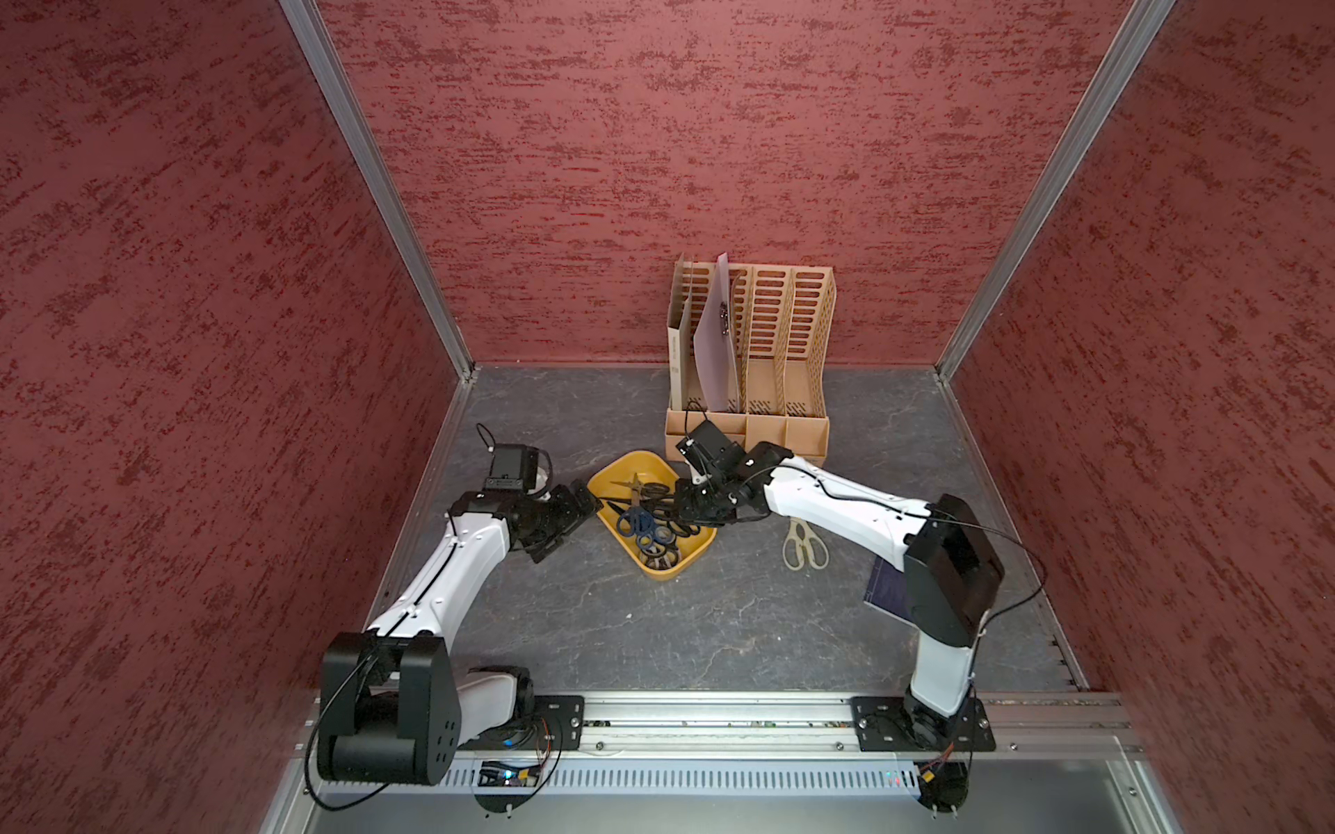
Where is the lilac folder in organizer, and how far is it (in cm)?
(719, 383), 109.9 cm
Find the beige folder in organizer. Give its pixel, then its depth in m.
(677, 383), 0.963 m
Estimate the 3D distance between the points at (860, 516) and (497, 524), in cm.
40.4
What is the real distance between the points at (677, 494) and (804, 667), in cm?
35.4
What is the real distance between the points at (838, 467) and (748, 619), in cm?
38.0
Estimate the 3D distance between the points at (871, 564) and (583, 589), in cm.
52.5
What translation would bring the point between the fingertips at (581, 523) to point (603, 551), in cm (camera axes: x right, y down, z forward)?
2.8, 6.6, 6.5
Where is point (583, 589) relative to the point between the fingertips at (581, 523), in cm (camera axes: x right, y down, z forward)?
-0.2, 12.1, 2.1
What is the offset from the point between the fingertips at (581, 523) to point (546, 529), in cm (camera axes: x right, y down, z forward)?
-2.5, -2.0, -12.7
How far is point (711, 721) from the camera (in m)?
0.77
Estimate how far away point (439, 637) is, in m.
0.44
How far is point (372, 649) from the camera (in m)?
0.43
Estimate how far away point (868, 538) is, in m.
0.53
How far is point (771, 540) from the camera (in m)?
0.95
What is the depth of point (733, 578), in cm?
90.3
